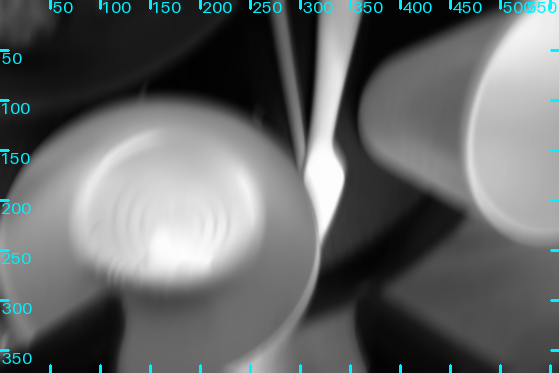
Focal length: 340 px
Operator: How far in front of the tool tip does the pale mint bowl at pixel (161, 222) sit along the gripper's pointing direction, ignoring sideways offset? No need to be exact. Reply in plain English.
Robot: Along where the gripper points, the separation between its tips and the pale mint bowl at pixel (161, 222) is 7 cm.
